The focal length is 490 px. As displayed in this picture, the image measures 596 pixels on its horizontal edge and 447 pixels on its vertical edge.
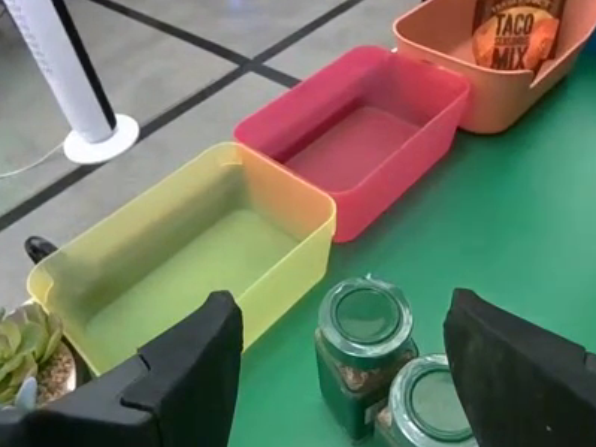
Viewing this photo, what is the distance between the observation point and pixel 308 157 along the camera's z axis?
1.552ft

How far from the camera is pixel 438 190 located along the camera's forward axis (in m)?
0.432

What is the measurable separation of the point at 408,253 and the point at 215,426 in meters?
0.322

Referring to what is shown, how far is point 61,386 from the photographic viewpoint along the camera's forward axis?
0.262m

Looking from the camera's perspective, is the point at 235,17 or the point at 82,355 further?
the point at 235,17

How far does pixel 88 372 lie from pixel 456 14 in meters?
0.514

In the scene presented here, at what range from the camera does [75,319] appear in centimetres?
35.1

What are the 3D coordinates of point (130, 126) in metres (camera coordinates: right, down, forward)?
(-0.695, -0.403, 2.012)

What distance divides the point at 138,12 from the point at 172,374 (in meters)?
3.131

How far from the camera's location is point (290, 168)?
0.464 meters

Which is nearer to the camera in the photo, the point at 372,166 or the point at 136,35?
the point at 372,166

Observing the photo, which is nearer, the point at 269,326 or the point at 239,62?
the point at 269,326

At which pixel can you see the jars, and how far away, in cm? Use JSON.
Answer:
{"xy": [398, 392], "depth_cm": 20.6}

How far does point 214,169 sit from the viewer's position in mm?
395

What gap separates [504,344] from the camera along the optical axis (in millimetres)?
80

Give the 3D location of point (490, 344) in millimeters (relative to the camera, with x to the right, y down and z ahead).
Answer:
(34, 21, 84)

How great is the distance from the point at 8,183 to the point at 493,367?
212.4 cm

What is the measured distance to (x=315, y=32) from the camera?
2449mm
